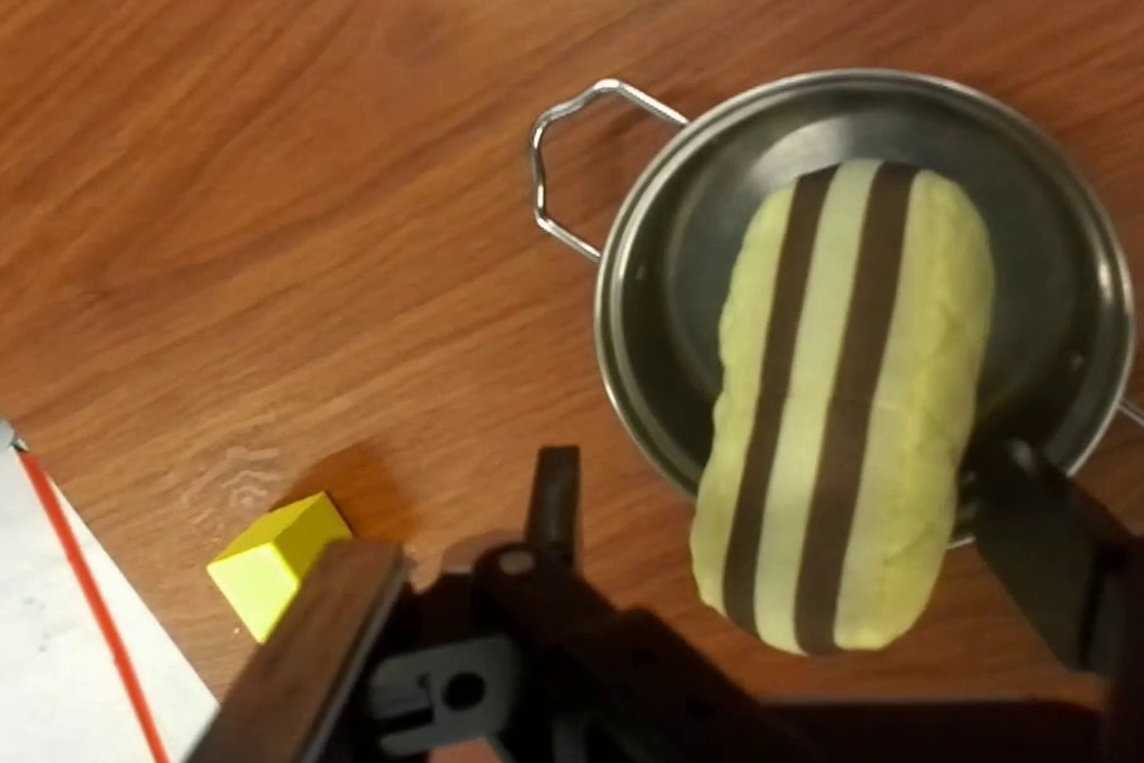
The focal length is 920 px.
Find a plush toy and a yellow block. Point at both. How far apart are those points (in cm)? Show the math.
Plush toy: at (845, 403), depth ≈ 15.5 cm
Yellow block: at (280, 562), depth ≈ 26.3 cm
Offset in the image plane ≈ 14.3 cm
Depth offset = 26.3 - 15.5 = 10.8 cm
Straight-line distance = √(offset in the image plane² + depth offset²) = √(14.3² + 10.8²) = 17.9 cm
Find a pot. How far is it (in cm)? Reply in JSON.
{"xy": [1033, 241], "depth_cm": 16.8}
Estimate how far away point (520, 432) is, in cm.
25.3
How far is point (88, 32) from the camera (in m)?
0.242
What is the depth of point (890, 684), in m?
0.247
